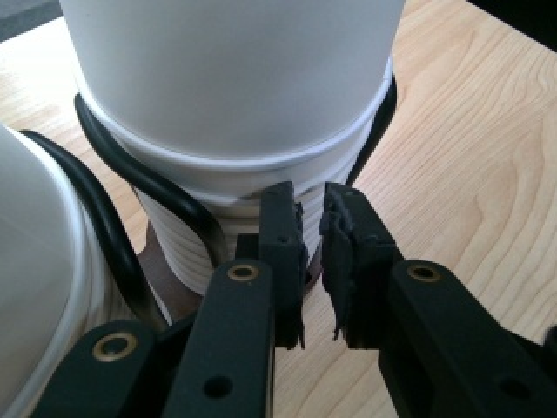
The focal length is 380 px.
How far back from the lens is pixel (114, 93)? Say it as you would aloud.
Eight centimetres
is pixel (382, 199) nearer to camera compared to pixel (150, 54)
No
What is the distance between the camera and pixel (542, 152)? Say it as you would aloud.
Twenty-nine centimetres
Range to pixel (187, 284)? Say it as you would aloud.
Twenty centimetres
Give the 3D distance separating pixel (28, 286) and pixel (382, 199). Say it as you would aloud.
Twenty-two centimetres
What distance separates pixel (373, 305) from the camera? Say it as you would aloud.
Eight centimetres
